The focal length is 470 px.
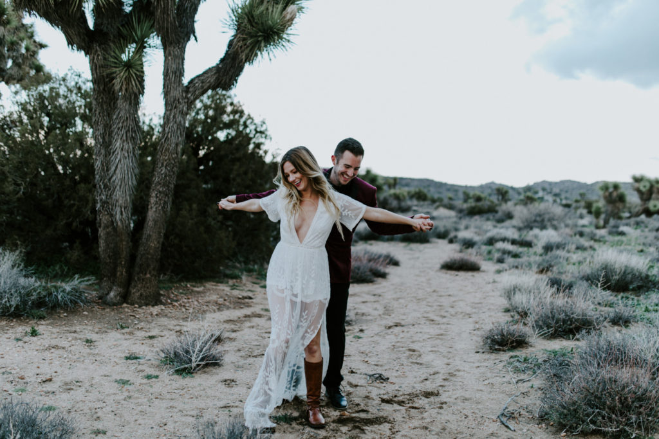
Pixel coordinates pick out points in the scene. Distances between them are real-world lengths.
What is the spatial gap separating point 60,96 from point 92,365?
239 inches

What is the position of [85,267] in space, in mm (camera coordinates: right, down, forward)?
(-4521, 882, 8766)

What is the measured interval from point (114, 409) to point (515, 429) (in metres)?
3.23

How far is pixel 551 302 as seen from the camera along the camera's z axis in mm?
6191

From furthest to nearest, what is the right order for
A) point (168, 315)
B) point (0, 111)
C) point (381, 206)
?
point (381, 206), point (0, 111), point (168, 315)

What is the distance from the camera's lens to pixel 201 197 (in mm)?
10117

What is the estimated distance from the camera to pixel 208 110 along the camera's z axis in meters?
10.7

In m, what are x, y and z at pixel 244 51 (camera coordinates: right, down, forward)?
(-1.36, -2.70, 7.59)

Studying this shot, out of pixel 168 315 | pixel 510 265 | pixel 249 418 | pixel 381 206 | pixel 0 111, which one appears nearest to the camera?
pixel 249 418

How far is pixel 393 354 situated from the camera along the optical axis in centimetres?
566

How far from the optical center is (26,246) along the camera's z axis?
8.29 metres

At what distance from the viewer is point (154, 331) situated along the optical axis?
6324 mm

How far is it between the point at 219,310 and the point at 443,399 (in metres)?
4.50

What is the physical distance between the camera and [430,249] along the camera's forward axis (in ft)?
53.8

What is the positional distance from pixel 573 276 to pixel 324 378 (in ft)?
21.7

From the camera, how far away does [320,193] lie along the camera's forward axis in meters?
3.45

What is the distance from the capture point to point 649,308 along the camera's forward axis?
6.35m

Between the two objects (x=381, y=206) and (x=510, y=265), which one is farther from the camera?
(x=381, y=206)

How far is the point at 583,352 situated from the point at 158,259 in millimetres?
6059

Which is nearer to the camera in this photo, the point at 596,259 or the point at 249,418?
the point at 249,418

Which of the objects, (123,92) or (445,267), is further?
(445,267)

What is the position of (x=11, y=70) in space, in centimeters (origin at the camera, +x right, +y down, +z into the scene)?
(-673, -316, 1003)

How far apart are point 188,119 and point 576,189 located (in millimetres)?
64146
